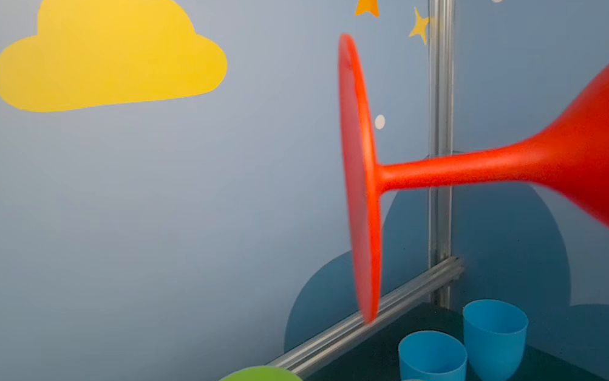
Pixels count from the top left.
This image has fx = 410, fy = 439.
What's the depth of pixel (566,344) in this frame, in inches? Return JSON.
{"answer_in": 30.1}
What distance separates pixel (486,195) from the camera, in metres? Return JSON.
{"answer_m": 0.820}
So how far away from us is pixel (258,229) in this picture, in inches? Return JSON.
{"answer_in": 24.6}
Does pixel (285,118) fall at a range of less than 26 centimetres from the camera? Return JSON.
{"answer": false}
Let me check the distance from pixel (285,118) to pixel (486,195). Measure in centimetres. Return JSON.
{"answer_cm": 45.6}
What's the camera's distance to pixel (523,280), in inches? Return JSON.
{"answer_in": 31.6}
